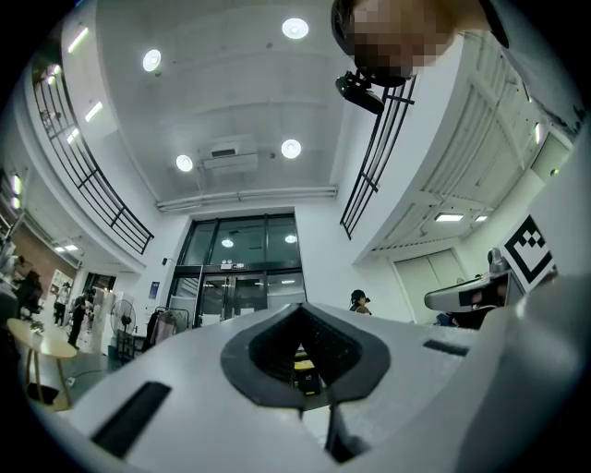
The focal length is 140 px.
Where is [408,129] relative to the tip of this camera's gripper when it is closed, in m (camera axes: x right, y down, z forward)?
(1.566, -1.529, 1.254)

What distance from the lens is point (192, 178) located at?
13.862 ft

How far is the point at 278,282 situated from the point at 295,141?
3681mm

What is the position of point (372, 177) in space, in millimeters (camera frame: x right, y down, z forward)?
(1498, -1120, 2451)

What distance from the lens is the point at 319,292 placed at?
9.750ft

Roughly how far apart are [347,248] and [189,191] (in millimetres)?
6056

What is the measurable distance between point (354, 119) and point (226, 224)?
196.38 inches

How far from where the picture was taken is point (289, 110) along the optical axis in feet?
10.863

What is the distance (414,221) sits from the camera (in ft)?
8.370

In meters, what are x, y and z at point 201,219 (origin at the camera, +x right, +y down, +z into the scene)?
(-3.360, -0.530, 4.366)

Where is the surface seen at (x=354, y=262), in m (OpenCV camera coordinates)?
(1.419, 0.707, 3.274)

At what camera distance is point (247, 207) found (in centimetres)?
433.1

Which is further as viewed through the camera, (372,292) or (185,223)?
(185,223)

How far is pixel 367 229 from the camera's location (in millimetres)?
2698

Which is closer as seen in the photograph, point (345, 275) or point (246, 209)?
point (345, 275)

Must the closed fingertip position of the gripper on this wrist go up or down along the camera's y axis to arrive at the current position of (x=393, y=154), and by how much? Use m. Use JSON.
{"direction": "up", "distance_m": 1.324}

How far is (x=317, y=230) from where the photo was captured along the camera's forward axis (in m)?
3.985

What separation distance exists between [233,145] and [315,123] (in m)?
2.571

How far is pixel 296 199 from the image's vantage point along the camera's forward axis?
4636mm

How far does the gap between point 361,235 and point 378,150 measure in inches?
69.74

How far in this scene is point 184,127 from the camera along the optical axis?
10.023ft

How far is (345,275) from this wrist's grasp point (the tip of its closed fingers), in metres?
3.430

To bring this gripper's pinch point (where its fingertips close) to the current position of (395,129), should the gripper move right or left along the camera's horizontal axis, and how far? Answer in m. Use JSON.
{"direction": "right", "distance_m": 1.597}

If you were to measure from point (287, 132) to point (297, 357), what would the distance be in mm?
5996

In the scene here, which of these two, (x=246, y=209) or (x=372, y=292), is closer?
(x=372, y=292)
